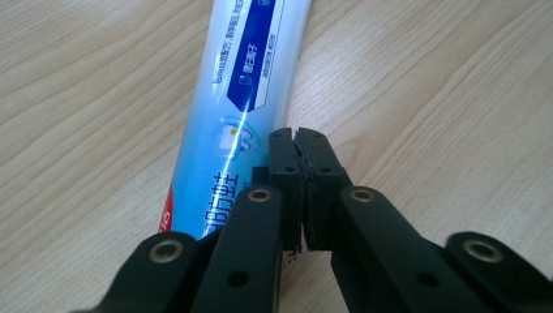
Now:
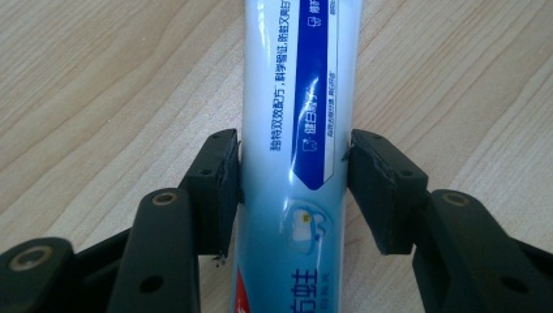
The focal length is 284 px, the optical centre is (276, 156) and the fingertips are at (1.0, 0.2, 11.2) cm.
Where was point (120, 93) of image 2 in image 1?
[102, 56]
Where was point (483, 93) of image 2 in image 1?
[414, 80]
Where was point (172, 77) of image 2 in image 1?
[150, 48]
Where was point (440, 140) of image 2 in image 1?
[376, 114]
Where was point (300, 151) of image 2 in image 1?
[236, 82]
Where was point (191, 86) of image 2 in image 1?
[164, 56]
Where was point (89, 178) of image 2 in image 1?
[58, 121]
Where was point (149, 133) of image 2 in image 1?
[121, 89]
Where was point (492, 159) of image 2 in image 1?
[423, 133]
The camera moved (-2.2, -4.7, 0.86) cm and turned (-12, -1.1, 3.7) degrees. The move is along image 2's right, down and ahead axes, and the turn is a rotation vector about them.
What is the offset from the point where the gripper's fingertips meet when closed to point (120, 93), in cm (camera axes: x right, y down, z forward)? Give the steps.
Same point in image 1: (102, 56)
Lens distortion: small
Corrected for the turn = (102, 56) rotated by (12, 1.1, -3.7) degrees = (84, -3)
Disparity in y = -3 - 93 = -96 px
Pixels from centre = -3 - 156 = -159 px
Depth = (focal length * move down - pixels from centre * move ahead) / disparity = (284 * (-4.7) - (-159) * 0.86) / (-96) = (-1334.8 - (-136.74)) / (-96) = -1198.06 / (-96) = 12.5 cm
Right of the camera = (x - centre x) * depth / focal length = (120 - 276) * 12.5 / 284 = -6.9 cm
Down from the camera = (y - centre y) * depth / focal length = (93 - 156) * 12.5 / 284 = -2.8 cm
Offset = (right, down, depth) - fingertips = (-6.9, -2.8, 12.5) - (1.0, 0.2, 11.2) = (-7.9, -3.0, 1.3) cm
Would closing now pinch that exact spot? no
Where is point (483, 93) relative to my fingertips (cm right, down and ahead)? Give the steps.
Same point in image 1: (414, 80)
Lens distortion: small
Corrected for the turn = (414, 80) rotated by (12, 1.1, -3.7) degrees = (426, 0)
Disparity in y = 0 - 93 = -93 px
Pixels from centre = 0 - 156 = -156 px
Depth = (focal length * move down - pixels from centre * move ahead) / disparity = (284 * (-4.7) - (-156) * 0.86) / (-93) = (-1334.8 - (-134.16)) / (-93) = -1200.64 / (-93) = 12.9 cm
Right of the camera = (x - centre x) * depth / focal length = (483 - 276) * 12.9 / 284 = 9.4 cm
Down from the camera = (y - centre y) * depth / focal length = (93 - 156) * 12.9 / 284 = -2.9 cm
Offset = (right, down, depth) - fingertips = (9.4, -2.9, 12.9) - (1.0, 0.2, 11.2) = (8.4, -3.1, 1.7) cm
Would closing now pinch that exact spot? no
